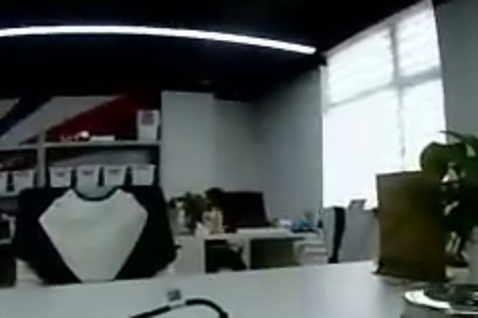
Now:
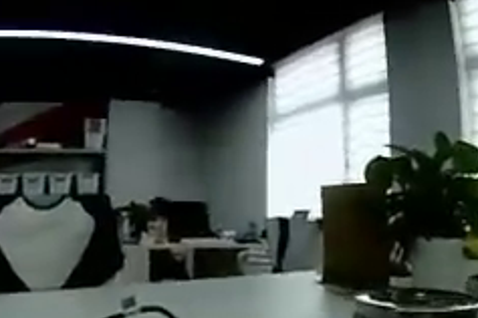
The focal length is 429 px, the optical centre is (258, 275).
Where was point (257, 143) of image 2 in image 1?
[311, 132]
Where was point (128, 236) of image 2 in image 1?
[183, 227]
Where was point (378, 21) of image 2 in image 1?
[428, 6]
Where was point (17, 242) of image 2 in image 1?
[67, 235]
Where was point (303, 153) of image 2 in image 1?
[358, 141]
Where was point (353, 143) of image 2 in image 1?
[408, 131]
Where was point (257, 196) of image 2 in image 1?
[313, 185]
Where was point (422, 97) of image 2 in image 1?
[476, 83]
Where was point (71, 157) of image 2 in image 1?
[125, 150]
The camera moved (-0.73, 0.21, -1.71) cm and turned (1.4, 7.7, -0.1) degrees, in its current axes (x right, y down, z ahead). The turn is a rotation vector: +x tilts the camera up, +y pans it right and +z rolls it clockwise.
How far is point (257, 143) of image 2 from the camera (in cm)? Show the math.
Match in image 1: (311, 132)
Lens distortion: too large to triangulate
Depth by eye ≈ 432.9 cm
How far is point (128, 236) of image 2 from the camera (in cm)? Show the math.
Match in image 1: (183, 227)
Lens distortion: too large to triangulate
Depth by eye ≈ 295.6 cm
